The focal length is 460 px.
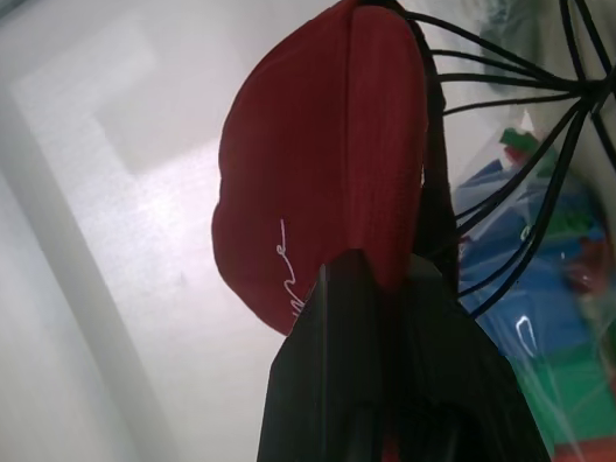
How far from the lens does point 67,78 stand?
78.0 cm

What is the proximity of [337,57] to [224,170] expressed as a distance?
112mm

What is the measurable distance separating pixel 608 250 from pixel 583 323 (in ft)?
0.24

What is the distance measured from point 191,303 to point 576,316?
632mm

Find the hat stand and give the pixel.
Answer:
[564,119]

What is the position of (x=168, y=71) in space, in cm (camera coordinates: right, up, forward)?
(-21.9, 25.2, 73.2)

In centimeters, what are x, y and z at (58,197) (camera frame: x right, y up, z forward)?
(-45.0, 6.1, 84.8)

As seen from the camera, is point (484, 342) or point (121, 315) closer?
point (484, 342)

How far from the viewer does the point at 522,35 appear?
1.055ft

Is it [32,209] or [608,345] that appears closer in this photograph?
[608,345]

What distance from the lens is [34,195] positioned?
860mm

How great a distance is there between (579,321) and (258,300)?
1.023ft

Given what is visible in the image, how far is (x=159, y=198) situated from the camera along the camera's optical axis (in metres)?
0.79

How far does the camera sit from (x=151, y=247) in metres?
0.82

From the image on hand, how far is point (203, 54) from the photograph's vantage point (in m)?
0.71

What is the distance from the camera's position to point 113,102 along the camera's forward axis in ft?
2.52

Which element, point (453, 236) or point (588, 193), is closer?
point (453, 236)

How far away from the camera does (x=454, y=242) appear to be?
135 millimetres
